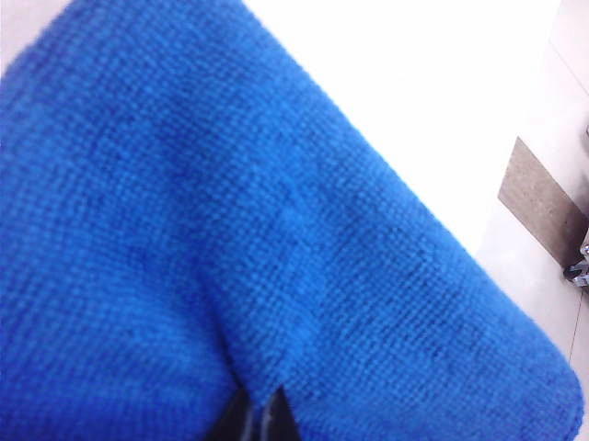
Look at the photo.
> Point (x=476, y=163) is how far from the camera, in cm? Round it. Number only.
17
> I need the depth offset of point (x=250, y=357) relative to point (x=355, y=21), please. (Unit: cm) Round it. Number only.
-6
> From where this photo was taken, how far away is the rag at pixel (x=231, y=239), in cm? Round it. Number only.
8
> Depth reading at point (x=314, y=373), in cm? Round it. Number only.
9
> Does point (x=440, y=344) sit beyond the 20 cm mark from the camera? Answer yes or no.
No.
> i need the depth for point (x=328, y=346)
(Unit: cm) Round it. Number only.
9
